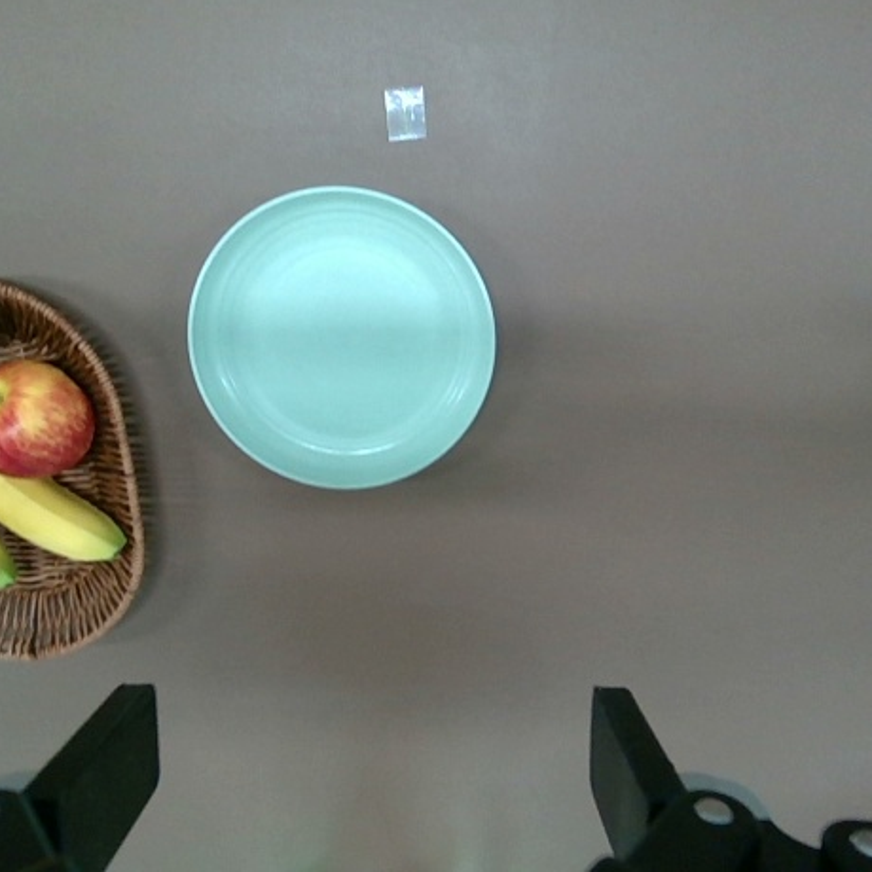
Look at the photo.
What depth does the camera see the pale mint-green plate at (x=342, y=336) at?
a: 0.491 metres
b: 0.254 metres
a
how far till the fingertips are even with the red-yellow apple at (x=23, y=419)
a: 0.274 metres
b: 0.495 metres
a
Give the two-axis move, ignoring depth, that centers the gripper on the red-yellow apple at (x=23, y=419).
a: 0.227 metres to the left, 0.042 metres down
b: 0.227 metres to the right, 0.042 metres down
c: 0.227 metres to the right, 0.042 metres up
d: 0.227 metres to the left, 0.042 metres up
d
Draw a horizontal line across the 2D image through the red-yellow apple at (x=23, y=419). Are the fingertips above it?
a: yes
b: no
b
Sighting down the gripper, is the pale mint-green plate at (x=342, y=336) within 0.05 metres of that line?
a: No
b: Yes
a
